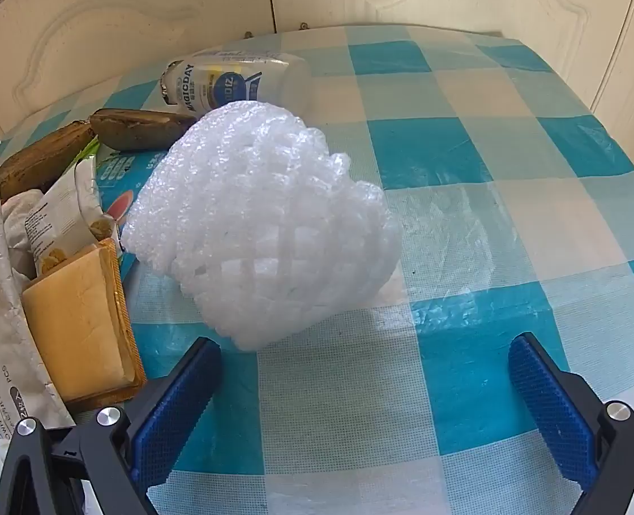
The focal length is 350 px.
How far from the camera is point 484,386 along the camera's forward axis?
0.316ft

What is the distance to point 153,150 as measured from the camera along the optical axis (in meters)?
0.175

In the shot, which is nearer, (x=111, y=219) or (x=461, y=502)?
(x=461, y=502)

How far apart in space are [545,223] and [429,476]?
113mm

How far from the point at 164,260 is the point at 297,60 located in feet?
0.417

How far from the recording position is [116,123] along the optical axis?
15.5 cm

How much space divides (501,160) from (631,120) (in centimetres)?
42.9

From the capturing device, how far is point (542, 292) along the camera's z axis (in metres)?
0.110

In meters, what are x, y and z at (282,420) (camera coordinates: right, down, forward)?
(-0.012, 0.050, 0.099)

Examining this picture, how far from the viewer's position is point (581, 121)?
0.547ft

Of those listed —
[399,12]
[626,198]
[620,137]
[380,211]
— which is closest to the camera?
[380,211]

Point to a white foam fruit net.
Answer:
[263,224]

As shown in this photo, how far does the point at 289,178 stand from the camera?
71 mm

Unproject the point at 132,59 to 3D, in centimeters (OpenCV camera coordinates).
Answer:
(-19.4, -19.3, 27.4)

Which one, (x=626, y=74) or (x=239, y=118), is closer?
(x=239, y=118)

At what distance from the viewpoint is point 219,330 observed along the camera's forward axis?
0.096m

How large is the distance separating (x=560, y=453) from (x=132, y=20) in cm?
40.4

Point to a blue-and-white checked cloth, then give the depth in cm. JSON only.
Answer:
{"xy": [479, 264], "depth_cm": 12.1}

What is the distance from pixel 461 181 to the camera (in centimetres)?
14.6

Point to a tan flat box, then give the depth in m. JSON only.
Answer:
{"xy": [76, 321], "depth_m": 0.100}
